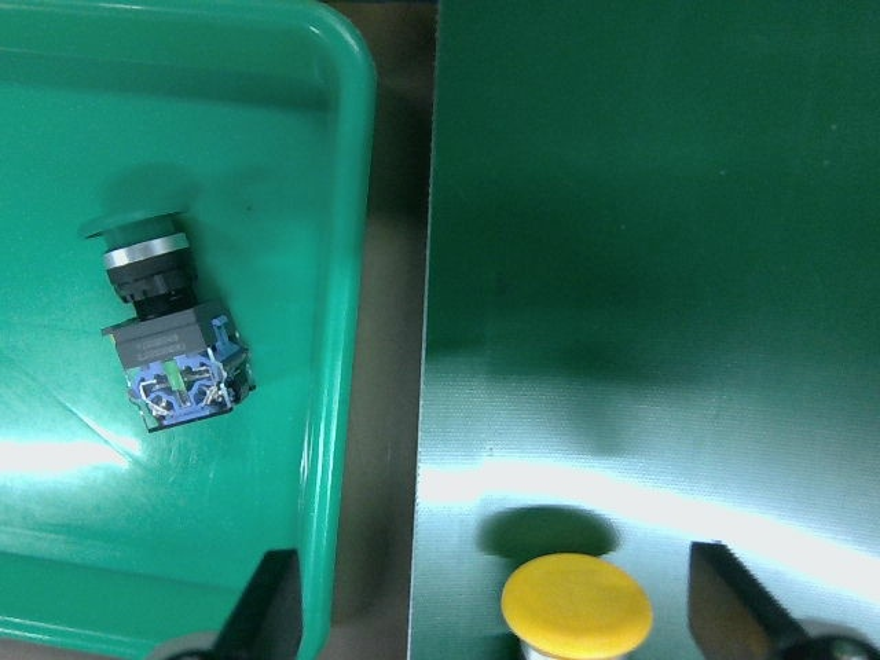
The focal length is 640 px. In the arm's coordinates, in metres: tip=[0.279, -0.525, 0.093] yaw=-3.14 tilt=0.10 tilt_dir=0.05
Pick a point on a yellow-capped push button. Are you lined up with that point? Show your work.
Yellow-capped push button: pixel (572, 608)
Spot straight below the gripper: (492, 515)
Error right in the picture ≈ 0.022 m
Error up in the picture ≈ -0.017 m
Picture right, in the arm's axes = (cos(yaw), sin(yaw)) = (cos(-3.14), sin(-3.14)) = (-1.000, -0.002)
Picture up, in the arm's axes = (-sin(yaw), cos(yaw)) = (0.002, -1.000)
Move = error right * picture right + error up * picture up = 0.022 * (-1.000, -0.002) + (-0.017) * (0.002, -1.000) = (-0.022, 0.017) m
Goal = tip + move = (0.279, -0.525) + (-0.022, 0.017) = (0.257, -0.508) m
Length of the move = sqrt((-0.022)^2 + 0.017^2) = 0.028 m
Lined up (within 0.02 m)? 0.028 >= 0.02, so no
